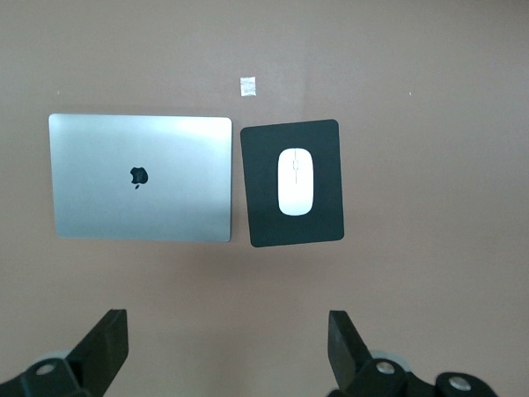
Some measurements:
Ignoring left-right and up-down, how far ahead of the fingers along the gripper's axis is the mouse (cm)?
around 41.9cm
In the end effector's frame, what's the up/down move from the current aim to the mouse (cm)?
up: 6.3cm
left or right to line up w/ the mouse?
right
